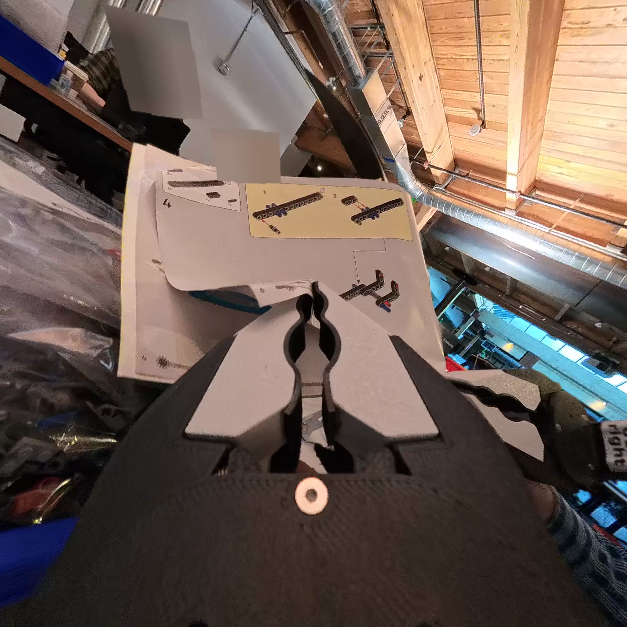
<question>What depth would a depth sensor at the camera report for the spot at (44, 89)? Answer in mm.</question>
<answer>887 mm</answer>
<question>If you measured from the camera, would the spot at (525, 163) or the spot at (295, 344) be closer?</question>
<answer>The spot at (295, 344)</answer>
<question>Report the depth value at the spot at (211, 428). Answer in mm.</question>
<answer>65 mm</answer>
<question>Quick one: depth of the spot at (200, 442)? Answer in mm.</question>
<answer>62 mm</answer>
